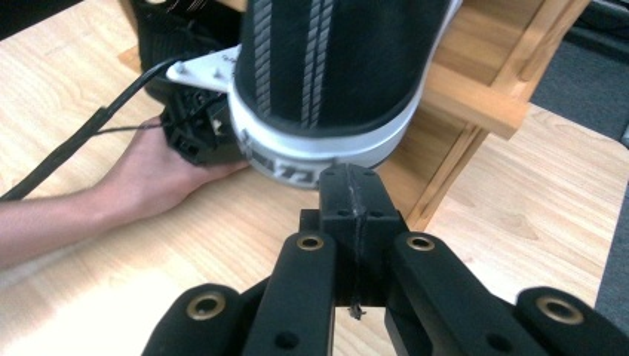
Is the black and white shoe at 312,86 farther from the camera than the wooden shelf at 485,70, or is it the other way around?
wooden shelf

